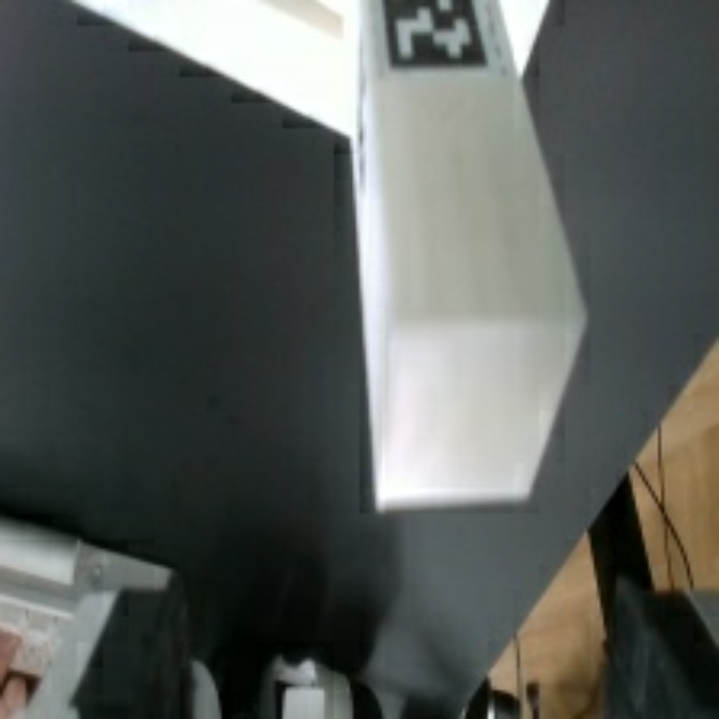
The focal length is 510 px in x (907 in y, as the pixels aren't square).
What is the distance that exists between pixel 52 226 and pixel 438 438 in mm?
245

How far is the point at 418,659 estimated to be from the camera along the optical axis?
0.472 m

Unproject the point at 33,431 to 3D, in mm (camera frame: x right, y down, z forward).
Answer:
(-216, 29, 332)

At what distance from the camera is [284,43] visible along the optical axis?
18.2 centimetres

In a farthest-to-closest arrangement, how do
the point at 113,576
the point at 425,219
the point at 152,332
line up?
1. the point at 113,576
2. the point at 152,332
3. the point at 425,219

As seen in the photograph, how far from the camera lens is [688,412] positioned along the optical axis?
1733 millimetres

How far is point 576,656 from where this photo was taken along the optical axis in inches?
95.80

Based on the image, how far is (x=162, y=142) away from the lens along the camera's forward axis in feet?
0.775

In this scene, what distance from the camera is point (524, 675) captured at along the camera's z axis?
99.27 inches

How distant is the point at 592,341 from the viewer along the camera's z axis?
0.945 ft

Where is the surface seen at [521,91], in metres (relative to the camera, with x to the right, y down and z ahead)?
(0.031, -0.029, 0.101)

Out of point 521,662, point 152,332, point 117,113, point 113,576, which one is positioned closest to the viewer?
point 117,113

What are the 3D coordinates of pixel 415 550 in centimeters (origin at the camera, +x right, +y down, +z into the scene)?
(3.9, 8.5, 38.9)

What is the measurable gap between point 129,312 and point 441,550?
238mm

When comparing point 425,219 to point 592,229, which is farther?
point 592,229

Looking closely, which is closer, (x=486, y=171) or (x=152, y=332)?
(x=486, y=171)

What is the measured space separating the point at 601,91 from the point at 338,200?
121mm

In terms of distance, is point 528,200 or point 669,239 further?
point 669,239

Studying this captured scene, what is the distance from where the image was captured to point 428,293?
0.263 ft

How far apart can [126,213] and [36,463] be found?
0.161 m

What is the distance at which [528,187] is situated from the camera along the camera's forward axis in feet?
0.295

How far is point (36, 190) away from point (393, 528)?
9.87 inches

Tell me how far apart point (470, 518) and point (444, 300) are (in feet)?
1.000
